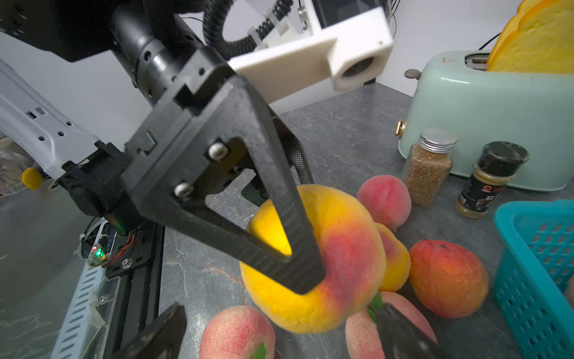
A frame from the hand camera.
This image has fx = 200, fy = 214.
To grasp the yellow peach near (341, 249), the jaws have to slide right.
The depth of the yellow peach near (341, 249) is 90 mm.
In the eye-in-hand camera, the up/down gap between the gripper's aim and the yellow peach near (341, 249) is 21 mm up.
